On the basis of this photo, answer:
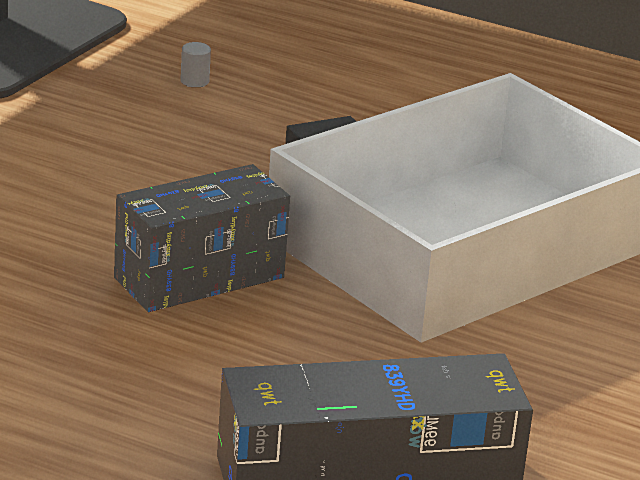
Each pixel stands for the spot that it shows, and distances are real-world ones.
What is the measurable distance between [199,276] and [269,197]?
0.08m

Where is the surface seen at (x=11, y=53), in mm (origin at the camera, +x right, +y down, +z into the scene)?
(-280, -169, 1965)

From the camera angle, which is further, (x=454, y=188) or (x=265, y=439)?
(x=454, y=188)

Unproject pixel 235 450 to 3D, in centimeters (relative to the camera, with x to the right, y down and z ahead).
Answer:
(-5.4, 13.5, 139.1)

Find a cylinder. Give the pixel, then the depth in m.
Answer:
[195, 64], 1.941 m

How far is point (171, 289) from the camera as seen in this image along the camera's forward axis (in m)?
1.62

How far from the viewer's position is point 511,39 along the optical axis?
2096 mm

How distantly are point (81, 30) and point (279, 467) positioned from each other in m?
0.74

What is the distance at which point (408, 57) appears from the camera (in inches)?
80.44

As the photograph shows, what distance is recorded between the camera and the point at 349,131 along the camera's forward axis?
5.682 ft

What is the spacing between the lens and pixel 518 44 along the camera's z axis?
2.09m

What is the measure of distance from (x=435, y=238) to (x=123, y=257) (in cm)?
26.4

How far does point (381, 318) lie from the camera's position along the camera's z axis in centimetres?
163.5

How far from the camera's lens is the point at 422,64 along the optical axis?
203.2cm

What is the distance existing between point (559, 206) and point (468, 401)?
0.28m

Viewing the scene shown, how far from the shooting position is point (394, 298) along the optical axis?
1620mm

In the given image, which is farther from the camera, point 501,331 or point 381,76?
point 381,76
